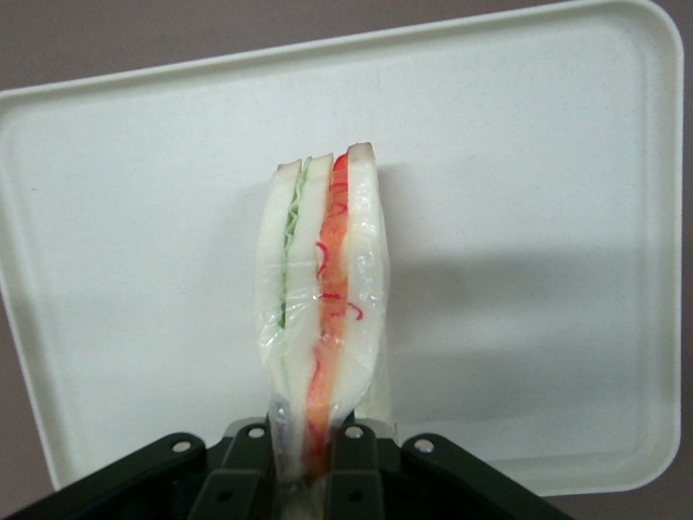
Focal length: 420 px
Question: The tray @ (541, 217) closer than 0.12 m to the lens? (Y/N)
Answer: N

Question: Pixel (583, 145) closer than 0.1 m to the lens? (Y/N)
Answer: N

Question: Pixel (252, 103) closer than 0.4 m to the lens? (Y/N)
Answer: Y

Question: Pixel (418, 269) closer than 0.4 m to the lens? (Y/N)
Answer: Y

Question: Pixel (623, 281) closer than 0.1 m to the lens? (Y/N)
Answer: N

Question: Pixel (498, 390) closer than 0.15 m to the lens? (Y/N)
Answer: N

